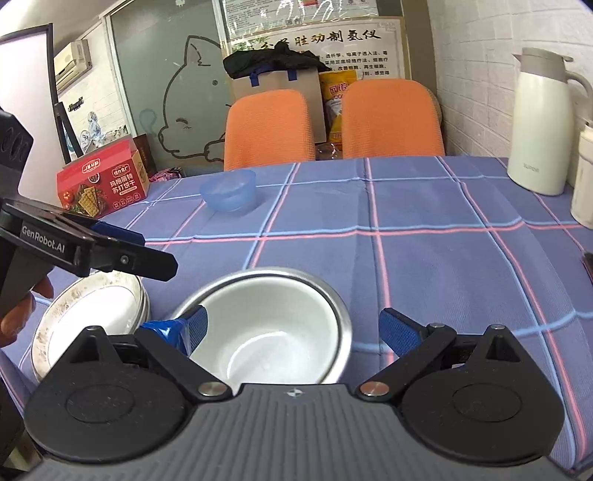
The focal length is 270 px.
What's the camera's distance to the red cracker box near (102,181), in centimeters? ~53.9 cm.
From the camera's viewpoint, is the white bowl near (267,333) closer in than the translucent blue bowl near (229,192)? Yes.
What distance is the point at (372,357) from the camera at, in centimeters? ~20.0 cm.
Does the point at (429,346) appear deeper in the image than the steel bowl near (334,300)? No.
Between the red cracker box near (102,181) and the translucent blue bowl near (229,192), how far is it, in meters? ~0.385 m.
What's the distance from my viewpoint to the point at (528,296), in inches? ~7.9 in.
